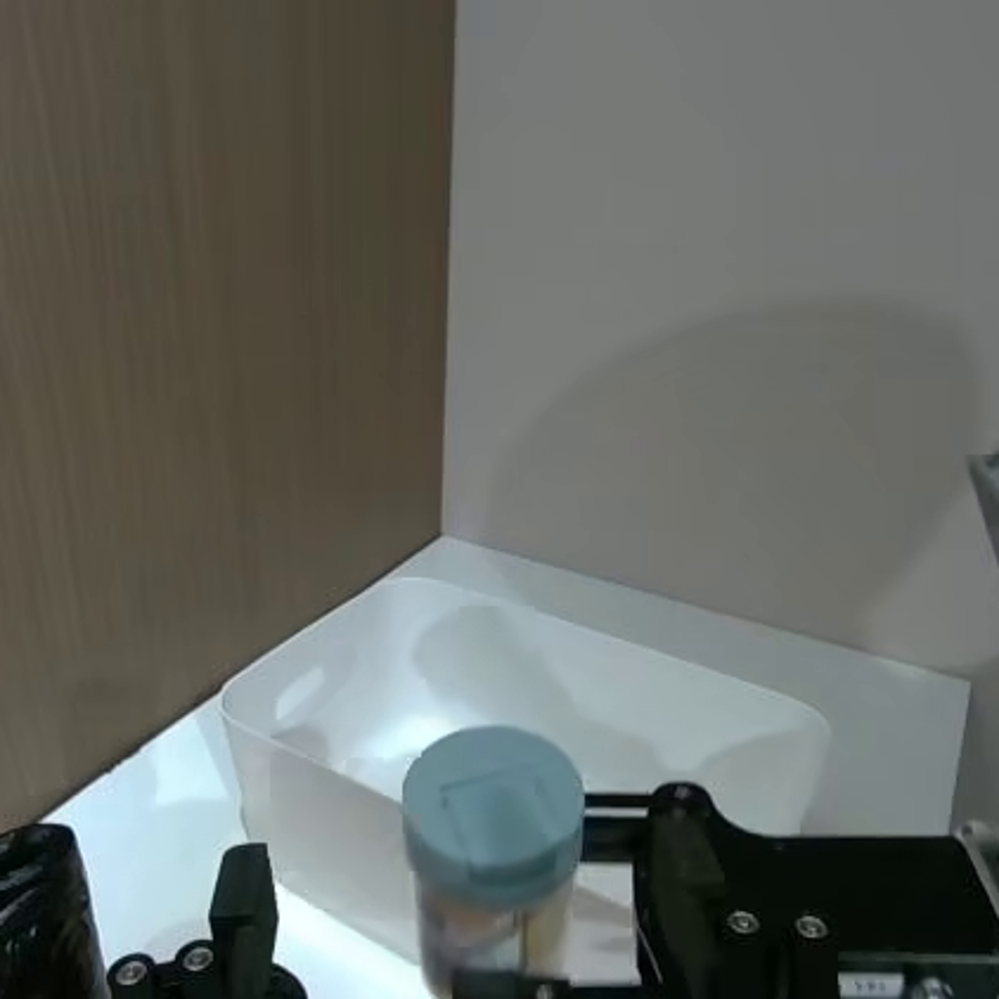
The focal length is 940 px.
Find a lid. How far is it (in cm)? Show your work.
Position in the image: (493, 798)
Endpoints: (403, 817), (583, 817)
Size in pixels = 583 − 403 = 180 px
Real size ≈ 4.7 cm
Depth = focal length × real size / size in pixels = 940 × 4.7 / 180 = 24.5 cm
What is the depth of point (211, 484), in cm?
65.2
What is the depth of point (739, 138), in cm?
66.9
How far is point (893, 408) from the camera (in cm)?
68.2
